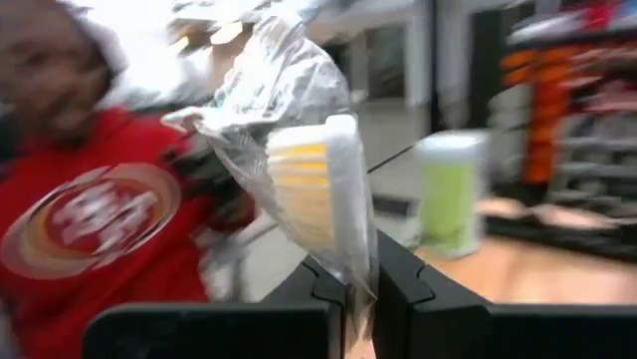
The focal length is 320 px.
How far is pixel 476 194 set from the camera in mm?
554

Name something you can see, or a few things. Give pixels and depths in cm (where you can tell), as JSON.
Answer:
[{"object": "crinkled clear plastic wrap", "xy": [284, 91]}, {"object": "red shirt", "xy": [91, 219], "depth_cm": 55.1}]

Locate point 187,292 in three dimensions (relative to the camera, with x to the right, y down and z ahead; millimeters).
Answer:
(-283, 237, 682)

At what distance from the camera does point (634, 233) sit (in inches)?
21.73

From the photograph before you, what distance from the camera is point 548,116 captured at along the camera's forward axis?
205.7 centimetres

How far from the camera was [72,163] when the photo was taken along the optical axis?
54.5 cm

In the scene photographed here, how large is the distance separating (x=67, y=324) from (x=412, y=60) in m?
5.544

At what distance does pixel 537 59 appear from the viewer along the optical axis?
2.051 m

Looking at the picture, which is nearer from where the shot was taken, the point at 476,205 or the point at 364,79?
the point at 476,205

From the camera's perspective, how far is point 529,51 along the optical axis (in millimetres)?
2096

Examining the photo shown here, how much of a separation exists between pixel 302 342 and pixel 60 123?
2.029 feet

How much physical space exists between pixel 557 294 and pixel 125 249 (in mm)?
715

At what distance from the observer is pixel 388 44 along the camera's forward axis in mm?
5210

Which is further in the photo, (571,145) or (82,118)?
(571,145)

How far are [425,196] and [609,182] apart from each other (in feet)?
6.004

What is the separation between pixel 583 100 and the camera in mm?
1846

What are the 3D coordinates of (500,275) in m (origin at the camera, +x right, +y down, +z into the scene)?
(0.296, 0.155, 0.523)

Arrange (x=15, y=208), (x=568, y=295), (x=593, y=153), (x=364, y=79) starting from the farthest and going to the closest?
(x=364, y=79) > (x=593, y=153) > (x=15, y=208) > (x=568, y=295)
